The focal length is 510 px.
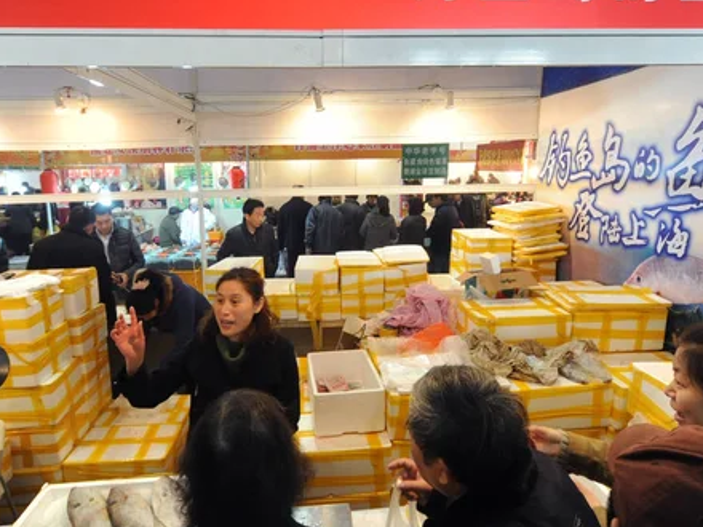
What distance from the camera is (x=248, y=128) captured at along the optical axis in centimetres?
642

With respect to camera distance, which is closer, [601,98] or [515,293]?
[515,293]

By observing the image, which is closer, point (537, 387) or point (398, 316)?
point (537, 387)

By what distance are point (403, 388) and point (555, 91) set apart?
4735mm

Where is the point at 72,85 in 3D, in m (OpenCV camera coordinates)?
(-3.40, -2.16, 6.19)

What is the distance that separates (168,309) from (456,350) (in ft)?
5.73

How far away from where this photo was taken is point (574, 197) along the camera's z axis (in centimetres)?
540

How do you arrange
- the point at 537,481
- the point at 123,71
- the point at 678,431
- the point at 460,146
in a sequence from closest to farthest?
the point at 678,431 → the point at 537,481 → the point at 123,71 → the point at 460,146

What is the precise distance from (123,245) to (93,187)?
7.01 feet

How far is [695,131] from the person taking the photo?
3.63 meters

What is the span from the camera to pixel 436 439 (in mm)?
1113

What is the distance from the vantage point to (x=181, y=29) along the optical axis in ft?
3.88

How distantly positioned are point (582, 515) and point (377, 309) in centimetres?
374

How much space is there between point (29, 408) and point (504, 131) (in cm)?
588

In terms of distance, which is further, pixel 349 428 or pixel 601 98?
pixel 601 98

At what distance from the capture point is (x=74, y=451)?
2673 mm

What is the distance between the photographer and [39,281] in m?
2.61

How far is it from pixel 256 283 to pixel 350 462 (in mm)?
1040

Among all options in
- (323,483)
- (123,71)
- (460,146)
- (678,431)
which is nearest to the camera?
(678,431)

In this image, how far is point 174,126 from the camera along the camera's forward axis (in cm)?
643

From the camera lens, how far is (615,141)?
4.61m

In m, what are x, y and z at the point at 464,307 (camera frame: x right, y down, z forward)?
(0.77, 0.30, 3.49)

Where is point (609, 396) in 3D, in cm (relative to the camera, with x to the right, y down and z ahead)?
(137, 71, 273)
